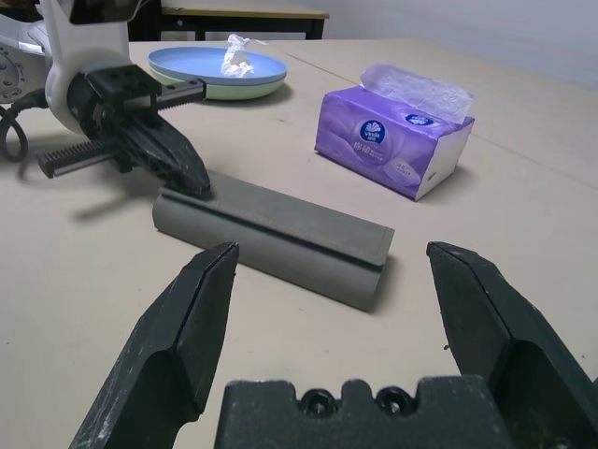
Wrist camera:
**the tissue box located at (405, 149) how wide
A rough figure will do.**
8 cm.

**Which is closest to the camera between the tissue box located at (405, 149) and the pale green plate located at (217, 93)?**
The tissue box.

**Actual length of the tissue box located at (405, 149), please. A rough figure will do.**
14 cm.

